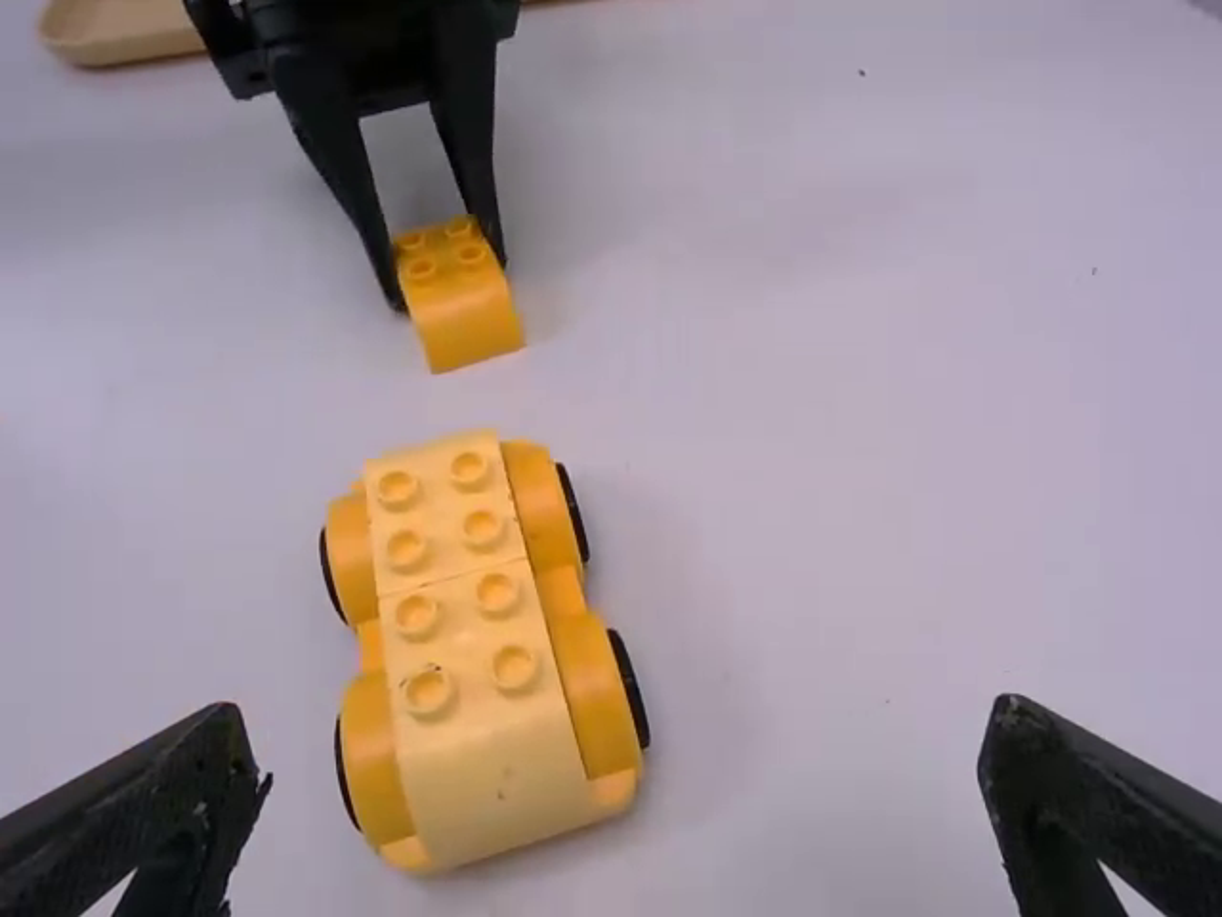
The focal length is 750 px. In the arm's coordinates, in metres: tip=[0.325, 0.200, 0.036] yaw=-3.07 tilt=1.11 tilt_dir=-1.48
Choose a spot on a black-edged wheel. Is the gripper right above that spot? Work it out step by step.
Black-edged wheel: at (613, 635)
Going straight down, the gripper lands at: (635, 859)
Offset right in the picture ≈ -0.003 m
Offset up in the picture ≈ 0.039 m
Picture right, in the arm's axes = (cos(yaw), sin(yaw)) = (cos(-3.07), sin(-3.07)) = (-0.997, -0.072)
Picture up, in the arm's axes = (-sin(yaw), cos(yaw)) = (0.072, -0.997)
Move = offset right × picture right + offset up × picture up = -0.003 × (-0.997, -0.072) + 0.039 × (0.072, -0.997) = (0.006, -0.039) m
New position = tip + move = (0.325, 0.200) + (0.006, -0.039) = (0.331, 0.161) m
Distance to move = √(0.006² + (-0.039)²) = 0.039 m
Lined up (within 0.02 m)? 0.039 ≥ 0.02, so no
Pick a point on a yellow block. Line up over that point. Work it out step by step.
Yellow block: at (451, 277)
Going straight down, the gripper lands at: (635, 859)
Offset right in the picture ≈ -0.055 m
Offset up in the picture ≈ 0.163 m
Picture right, in the arm's axes = (cos(yaw), sin(yaw)) = (cos(-3.07), sin(-3.07)) = (-0.997, -0.072)
Picture up, in the arm's axes = (-sin(yaw), cos(yaw)) = (0.072, -0.997)
Move = offset right × picture right + offset up × picture up = -0.055 × (-0.997, -0.072) + 0.163 × (0.072, -0.997) = (0.067, -0.159) m
New position = tip + move = (0.325, 0.200) + (0.067, -0.159) = (0.392, 0.041) m
Distance to move = √(0.067² + (-0.159)²) = 0.173 m
Lined up to begin with (within 0.02 m)? 0.173 ≥ 0.02, so no
